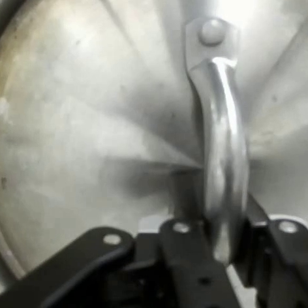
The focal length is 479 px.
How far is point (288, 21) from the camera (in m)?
0.17
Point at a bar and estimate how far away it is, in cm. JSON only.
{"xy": [222, 209], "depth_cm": 14.0}
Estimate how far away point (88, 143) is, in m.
0.18
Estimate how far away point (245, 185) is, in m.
0.14
